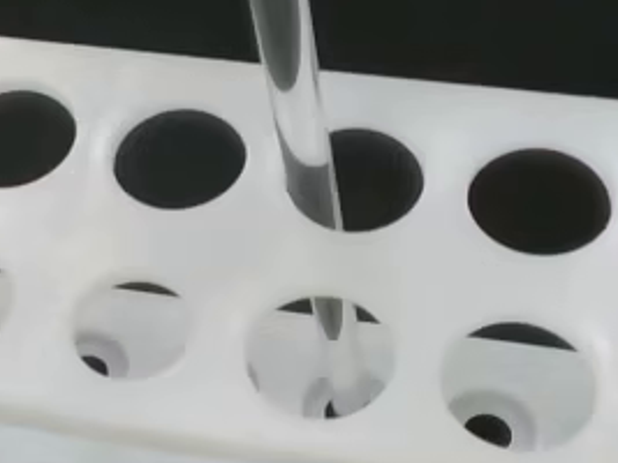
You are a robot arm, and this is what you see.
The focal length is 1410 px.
> how far away is the surface at (186, 156) from the camera in this shot
approximately 13.1in
> how far away is the surface at (515, 346) from the camera in this shot
approximately 11.8in
> how far away is the rod at (274, 5) from the camera in this shot
approximately 7.3in
> how far away is the surface at (160, 8) from the camera in this shot
approximately 14.2in
> how far away is the surface at (17, 408) from the camera in this shot
approximately 8.0in
> how far away is the surface at (433, 278) from the camera in this shot
approximately 8.4in
> delta depth the surface at (221, 140) vs the surface at (378, 413)?
approximately 5.3in
> What's the distance between the surface at (186, 156) and the rod at (274, 5)?
approximately 5.9in
